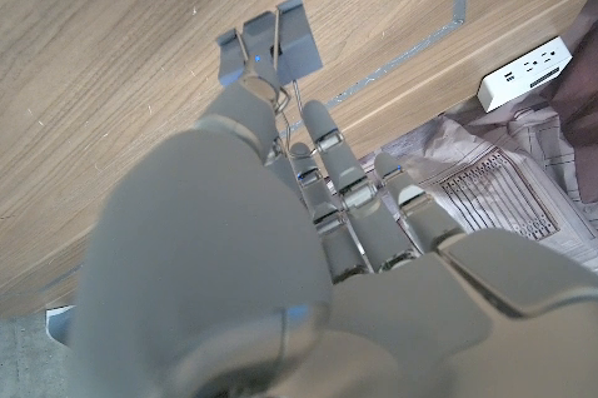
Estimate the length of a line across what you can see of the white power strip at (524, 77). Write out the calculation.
True span ~ 6.2 cm
Edges: (515, 60), (531, 88)
Span in pixels = sqrt((531 - 515)**2 + (88 - 60)**2) = 32 px
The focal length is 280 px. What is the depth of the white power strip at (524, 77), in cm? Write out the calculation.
Depth = focal length * true span / span in pixels = 280 * 6.2 / 32 = 54.2 cm
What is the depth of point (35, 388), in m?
0.771
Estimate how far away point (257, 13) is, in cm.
26.0
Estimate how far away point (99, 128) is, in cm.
31.0
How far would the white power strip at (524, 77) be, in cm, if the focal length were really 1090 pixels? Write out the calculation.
Depth = focal length * true span / span in pixels = 1090 * 6.2 / 32 = 211.2 cm
